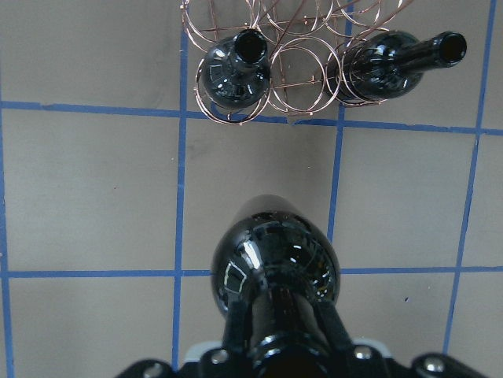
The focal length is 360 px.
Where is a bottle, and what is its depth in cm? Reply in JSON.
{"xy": [240, 58], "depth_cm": 27.4}
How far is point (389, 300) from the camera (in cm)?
62.0
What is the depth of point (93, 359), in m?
0.56
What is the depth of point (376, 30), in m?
0.53
